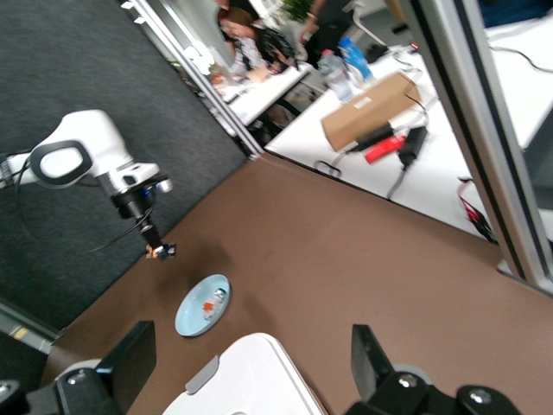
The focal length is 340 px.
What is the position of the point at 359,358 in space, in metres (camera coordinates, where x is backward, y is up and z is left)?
(-0.132, -0.059, -0.032)

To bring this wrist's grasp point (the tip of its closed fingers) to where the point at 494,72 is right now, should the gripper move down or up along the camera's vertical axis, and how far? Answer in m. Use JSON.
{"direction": "up", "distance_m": 0.184}

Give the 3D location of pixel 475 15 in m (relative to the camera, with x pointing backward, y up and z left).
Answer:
(-0.273, 0.159, -0.162)

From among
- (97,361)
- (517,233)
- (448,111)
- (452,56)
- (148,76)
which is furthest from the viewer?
(148,76)

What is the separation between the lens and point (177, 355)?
826mm

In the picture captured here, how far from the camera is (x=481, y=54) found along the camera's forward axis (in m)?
0.289

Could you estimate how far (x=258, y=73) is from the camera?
262.7cm

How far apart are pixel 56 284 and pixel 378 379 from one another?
1.637m

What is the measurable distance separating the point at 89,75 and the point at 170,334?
0.996m

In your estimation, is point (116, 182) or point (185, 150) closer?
point (116, 182)

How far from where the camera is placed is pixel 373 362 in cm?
11.6

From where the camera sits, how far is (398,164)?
33.21 inches

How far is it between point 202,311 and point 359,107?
0.768 metres

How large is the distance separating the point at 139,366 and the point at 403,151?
31.88 inches

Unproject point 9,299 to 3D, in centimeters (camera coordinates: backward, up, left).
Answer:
(-135.4, -37.0, 109.9)

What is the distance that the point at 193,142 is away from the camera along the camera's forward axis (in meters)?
1.435

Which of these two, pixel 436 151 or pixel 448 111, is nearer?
pixel 448 111

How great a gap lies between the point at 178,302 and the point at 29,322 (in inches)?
30.65

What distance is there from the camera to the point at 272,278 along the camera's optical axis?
818mm

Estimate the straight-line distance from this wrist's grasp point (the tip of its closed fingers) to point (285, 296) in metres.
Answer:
0.598

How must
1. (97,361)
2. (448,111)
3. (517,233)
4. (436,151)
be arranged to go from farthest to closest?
(97,361)
(436,151)
(517,233)
(448,111)

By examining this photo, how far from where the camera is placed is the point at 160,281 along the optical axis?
117.9 cm

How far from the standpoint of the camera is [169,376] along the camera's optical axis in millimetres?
786

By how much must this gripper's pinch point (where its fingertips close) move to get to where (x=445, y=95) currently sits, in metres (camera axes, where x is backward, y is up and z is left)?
(-0.158, 0.170, -0.173)

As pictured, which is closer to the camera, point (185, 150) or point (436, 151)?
point (436, 151)

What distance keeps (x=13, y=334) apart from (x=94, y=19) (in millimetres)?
1238

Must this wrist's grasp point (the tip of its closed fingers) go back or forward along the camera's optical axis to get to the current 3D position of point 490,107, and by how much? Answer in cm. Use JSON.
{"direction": "forward", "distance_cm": 14.8}
